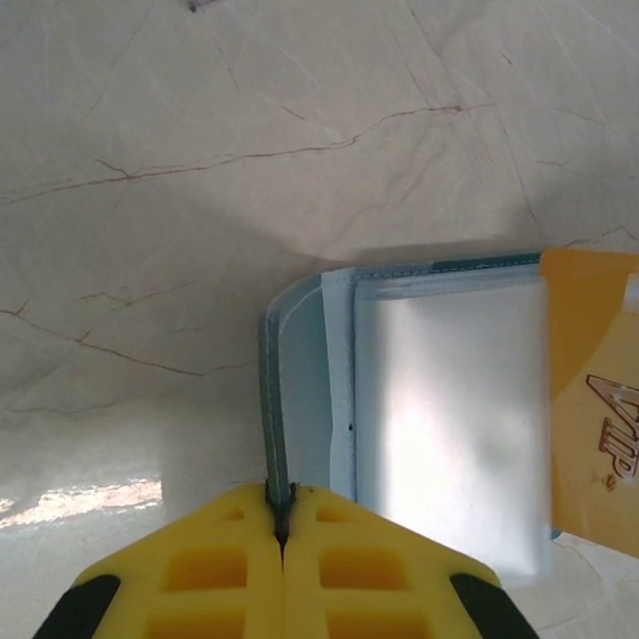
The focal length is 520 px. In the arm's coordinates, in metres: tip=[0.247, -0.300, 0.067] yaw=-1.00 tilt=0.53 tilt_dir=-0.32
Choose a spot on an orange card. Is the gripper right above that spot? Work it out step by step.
Orange card: pixel (609, 400)
Going straight down, the gripper lands at: (204, 434)
Gap right in the picture ~ 0.103 m
Gap up in the picture ~ 0.006 m
Picture right, in the arm's axes = (cos(yaw), sin(yaw)) = (cos(-1.00), sin(-1.00)) = (0.540, -0.841)
Picture up, in the arm's axes = (-sin(yaw), cos(yaw)) = (0.841, 0.540)
Move = gap right * picture right + gap up * picture up = 0.103 * (0.540, -0.841) + 0.006 * (0.841, 0.540) = (0.061, -0.083) m
New position = tip + move = (0.247, -0.300) + (0.061, -0.083) = (0.308, -0.383) m
Distance to move = sqrt(0.061**2 + (-0.083)**2) = 0.103 m
Lined up (within 0.02 m)? 0.103 >= 0.02, so no
